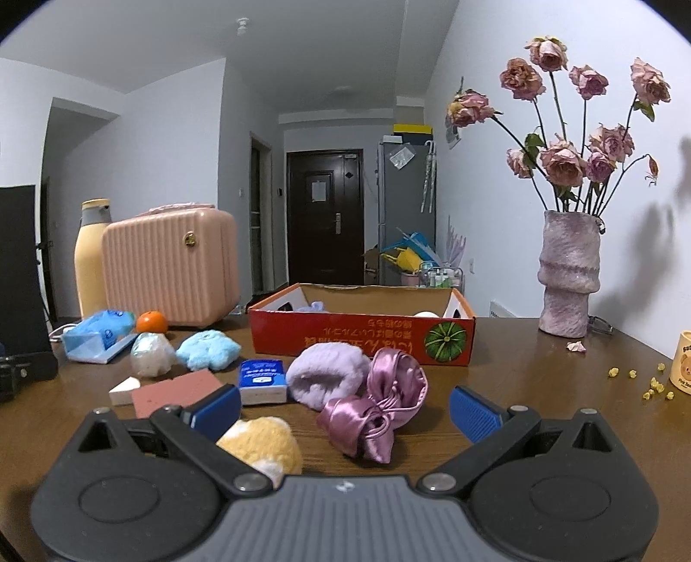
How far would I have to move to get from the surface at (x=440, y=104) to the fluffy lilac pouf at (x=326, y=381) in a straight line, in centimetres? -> Looks like 289 centimetres.
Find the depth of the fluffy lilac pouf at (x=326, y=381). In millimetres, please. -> About 322 millimetres from the camera.
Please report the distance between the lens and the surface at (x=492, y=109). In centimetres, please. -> It's roughly 38 centimetres from the lens.
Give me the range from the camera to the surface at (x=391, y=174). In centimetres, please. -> The camera is 288 centimetres from the surface at (x=391, y=174).
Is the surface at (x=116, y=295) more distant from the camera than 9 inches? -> Yes
